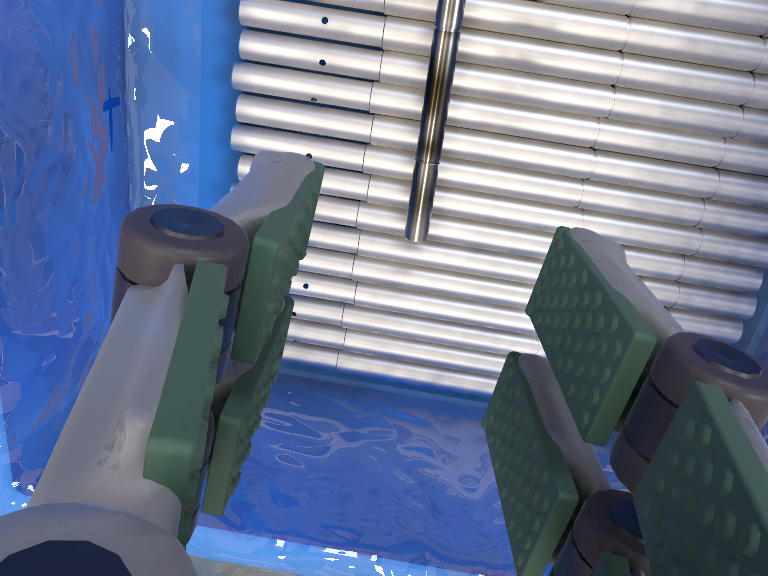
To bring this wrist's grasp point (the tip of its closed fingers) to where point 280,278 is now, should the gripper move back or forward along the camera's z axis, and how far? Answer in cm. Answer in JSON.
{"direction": "back", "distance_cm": 2.9}

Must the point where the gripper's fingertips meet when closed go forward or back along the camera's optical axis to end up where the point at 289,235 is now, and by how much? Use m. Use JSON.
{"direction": "back", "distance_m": 0.028}

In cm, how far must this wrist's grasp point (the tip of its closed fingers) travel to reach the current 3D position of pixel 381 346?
15.3

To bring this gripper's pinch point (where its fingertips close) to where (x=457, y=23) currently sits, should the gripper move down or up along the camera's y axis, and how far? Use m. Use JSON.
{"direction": "up", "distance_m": 0.095}

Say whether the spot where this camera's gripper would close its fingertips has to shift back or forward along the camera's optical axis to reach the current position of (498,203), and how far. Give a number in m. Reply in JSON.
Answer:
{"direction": "forward", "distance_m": 0.122}

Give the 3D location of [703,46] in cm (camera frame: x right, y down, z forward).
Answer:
(10.4, -7.9, 22.0)

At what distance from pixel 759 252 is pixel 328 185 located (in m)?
0.16

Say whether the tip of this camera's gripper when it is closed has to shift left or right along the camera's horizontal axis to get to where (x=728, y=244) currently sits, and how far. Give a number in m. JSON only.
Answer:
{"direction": "right", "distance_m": 0.122}

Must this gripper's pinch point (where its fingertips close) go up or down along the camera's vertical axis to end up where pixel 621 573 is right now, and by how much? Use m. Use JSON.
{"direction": "down", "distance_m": 0.030}

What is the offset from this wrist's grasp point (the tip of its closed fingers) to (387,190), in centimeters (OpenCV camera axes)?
(-0.4, -4.7, 12.3)

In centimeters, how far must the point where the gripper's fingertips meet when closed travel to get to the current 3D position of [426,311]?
14.4

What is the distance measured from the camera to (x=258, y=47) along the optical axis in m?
0.23

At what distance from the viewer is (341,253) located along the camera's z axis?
27.0 cm

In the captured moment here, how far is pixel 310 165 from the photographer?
0.12 m

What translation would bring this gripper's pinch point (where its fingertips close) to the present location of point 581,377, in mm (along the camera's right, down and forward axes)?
(27, 4, -20)

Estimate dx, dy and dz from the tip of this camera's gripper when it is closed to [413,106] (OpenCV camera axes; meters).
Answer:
(0.005, -0.074, 0.108)

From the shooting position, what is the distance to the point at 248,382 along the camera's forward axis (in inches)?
4.42

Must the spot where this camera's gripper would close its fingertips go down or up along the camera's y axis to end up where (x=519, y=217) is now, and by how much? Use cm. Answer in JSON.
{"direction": "up", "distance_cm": 3.7}
